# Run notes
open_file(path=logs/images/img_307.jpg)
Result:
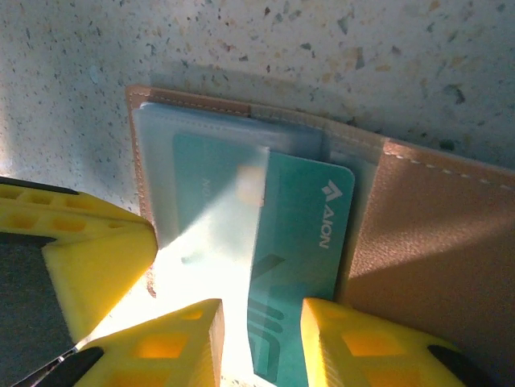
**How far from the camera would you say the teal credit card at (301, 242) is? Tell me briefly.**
The depth is 3.4 inches.

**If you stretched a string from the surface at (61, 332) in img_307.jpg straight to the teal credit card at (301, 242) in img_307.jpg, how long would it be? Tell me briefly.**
Roughly 3.0 inches in a straight line.

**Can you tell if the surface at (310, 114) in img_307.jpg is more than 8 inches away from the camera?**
no

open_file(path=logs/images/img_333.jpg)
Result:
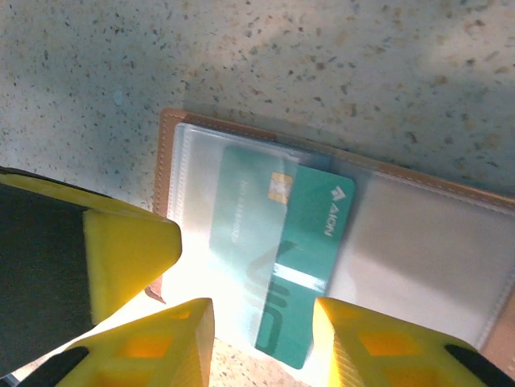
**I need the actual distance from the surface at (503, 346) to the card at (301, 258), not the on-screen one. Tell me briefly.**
It comes to 2.7 inches.

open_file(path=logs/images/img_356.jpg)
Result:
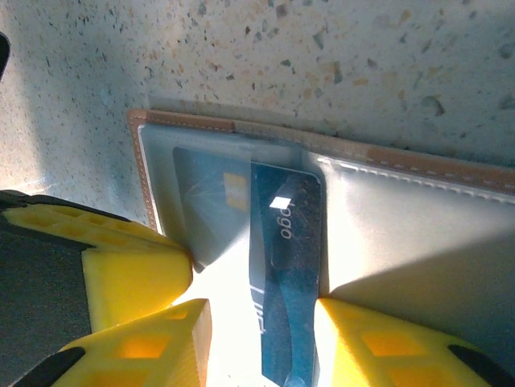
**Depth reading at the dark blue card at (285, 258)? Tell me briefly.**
Around 3.6 inches.

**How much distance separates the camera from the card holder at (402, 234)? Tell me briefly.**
Roughly 2.7 inches.

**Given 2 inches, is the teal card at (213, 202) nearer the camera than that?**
no

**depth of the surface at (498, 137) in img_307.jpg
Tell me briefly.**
2.4 inches from the camera.

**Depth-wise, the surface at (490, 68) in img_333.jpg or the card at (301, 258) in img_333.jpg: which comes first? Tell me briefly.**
Should be the surface at (490, 68) in img_333.jpg.

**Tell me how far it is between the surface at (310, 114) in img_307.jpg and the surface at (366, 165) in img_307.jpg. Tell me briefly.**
About 0.9 inches, straight-line.

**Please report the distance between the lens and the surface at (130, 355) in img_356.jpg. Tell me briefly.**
Maybe 2.8 inches.

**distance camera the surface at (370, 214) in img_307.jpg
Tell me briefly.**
2.9 inches or so.

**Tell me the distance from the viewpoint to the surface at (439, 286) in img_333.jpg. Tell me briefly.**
Looks like 4.0 inches.

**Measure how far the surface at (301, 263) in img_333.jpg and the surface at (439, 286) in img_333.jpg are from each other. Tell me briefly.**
approx 1.8 inches

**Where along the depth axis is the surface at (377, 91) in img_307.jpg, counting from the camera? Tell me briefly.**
Estimated at 2.9 inches.

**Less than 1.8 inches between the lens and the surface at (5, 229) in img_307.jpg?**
no

